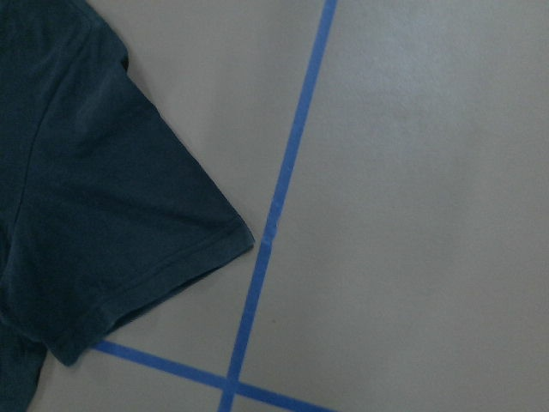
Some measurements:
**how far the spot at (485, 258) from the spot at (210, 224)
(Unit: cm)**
Best guess: 21.4 cm.

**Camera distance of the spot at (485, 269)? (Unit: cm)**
Maybe 30.0 cm.

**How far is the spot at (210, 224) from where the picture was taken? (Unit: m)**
Estimated at 0.322 m.

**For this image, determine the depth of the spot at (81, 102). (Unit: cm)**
It's 34.3 cm away.

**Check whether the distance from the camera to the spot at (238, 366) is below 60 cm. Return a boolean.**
true

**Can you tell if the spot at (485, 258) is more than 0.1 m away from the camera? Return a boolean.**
true

